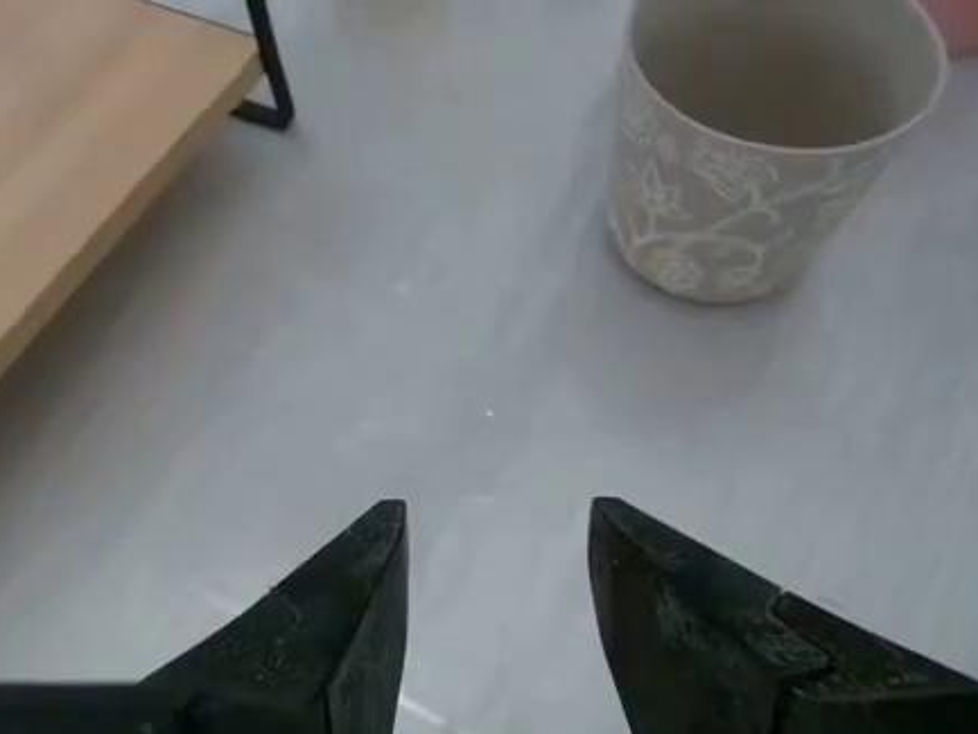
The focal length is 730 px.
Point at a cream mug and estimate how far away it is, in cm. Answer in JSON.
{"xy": [775, 89], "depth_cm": 29.5}
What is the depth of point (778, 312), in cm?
30.0
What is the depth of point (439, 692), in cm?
23.8
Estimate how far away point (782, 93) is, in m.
0.29
